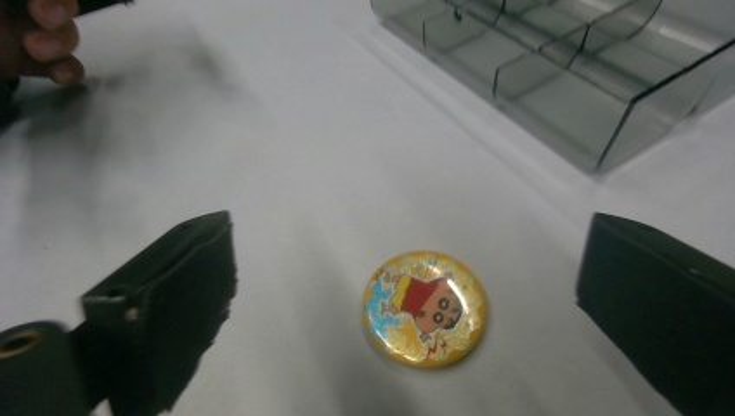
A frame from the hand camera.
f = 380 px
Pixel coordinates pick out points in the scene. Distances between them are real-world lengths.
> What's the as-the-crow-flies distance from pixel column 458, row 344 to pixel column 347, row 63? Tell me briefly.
That's roughly 18.4 cm.
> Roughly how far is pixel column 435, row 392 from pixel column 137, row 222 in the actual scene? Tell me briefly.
Estimated: 15.5 cm.
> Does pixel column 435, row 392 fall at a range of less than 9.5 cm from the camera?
No
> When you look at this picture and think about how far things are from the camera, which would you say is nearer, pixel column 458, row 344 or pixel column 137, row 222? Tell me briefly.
Closer: pixel column 458, row 344
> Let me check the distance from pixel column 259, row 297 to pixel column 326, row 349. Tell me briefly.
3.6 cm
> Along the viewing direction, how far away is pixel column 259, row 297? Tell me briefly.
Somewhere near 15.0 cm.
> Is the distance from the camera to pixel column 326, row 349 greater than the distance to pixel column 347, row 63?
No
